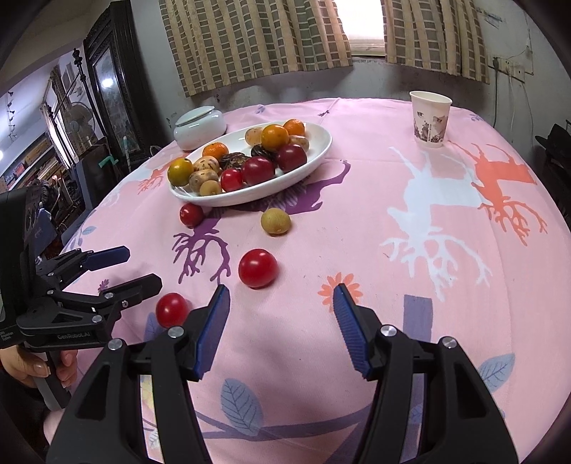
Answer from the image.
| greater camera distance (the pale lidded jar at x=200, y=127, the tan round fruit at x=275, y=221) | pale lidded jar |
| the tan round fruit at x=275, y=221_width (cm) | 2.9 |
| estimated 3D distance, the tan round fruit at x=275, y=221 to the paper cup at x=430, y=120 (cm) | 28.1 |
